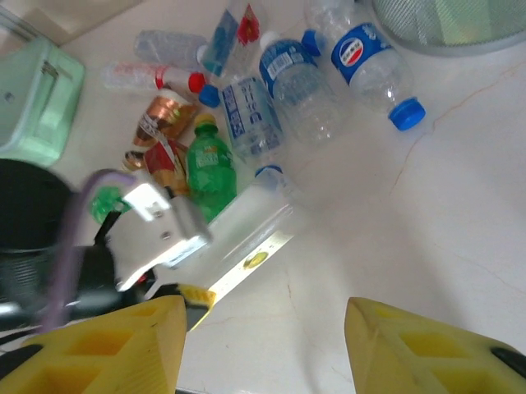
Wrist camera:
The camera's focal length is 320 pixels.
(1) For someone opposite the camera, to bring the yellow cap near (205,118) closer to the bottle near (379,77), should I say move it to your left or right?
Solution: left
(2) Starting from the centre of the picture, which direction leads toward the bottle near (379,77), left or right?
Solution: right
